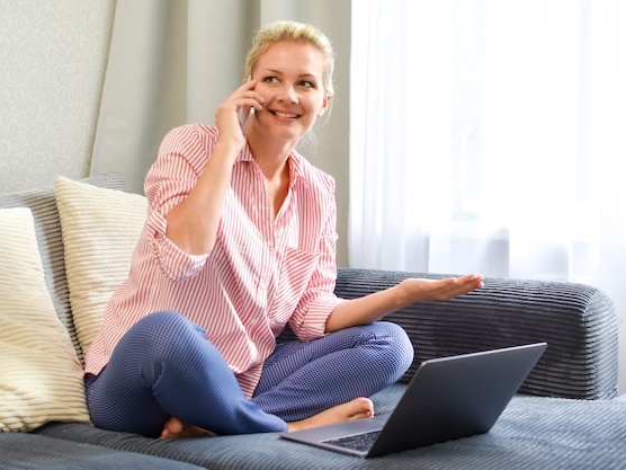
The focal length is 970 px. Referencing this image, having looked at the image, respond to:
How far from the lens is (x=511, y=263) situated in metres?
2.41

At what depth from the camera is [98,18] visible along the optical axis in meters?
2.73

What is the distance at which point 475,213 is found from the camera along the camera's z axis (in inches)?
99.0

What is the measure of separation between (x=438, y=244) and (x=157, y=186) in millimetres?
948

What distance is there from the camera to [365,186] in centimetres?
263

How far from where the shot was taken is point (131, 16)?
276cm

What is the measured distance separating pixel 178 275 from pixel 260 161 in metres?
0.41

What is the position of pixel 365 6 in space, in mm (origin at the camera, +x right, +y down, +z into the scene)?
(142, -618, 2639)

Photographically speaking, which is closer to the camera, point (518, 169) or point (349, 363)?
point (349, 363)

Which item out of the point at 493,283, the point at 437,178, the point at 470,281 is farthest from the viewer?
the point at 437,178

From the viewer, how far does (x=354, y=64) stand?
266cm

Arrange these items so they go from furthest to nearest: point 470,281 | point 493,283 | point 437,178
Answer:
point 437,178 > point 493,283 > point 470,281

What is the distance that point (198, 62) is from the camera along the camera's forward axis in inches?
109

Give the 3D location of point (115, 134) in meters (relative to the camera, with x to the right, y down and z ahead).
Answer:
(-0.56, -0.28, 2.76)

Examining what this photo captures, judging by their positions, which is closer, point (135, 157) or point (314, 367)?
point (314, 367)

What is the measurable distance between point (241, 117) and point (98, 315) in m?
0.53

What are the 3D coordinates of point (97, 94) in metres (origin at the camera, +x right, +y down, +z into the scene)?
(-0.61, -0.40, 2.75)

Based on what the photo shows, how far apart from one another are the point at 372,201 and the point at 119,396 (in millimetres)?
1145

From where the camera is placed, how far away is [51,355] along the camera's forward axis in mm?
1847

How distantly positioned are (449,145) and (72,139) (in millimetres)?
1023

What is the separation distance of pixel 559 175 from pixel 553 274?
24cm

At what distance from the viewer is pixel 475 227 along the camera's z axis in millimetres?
2489

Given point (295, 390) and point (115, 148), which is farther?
point (115, 148)
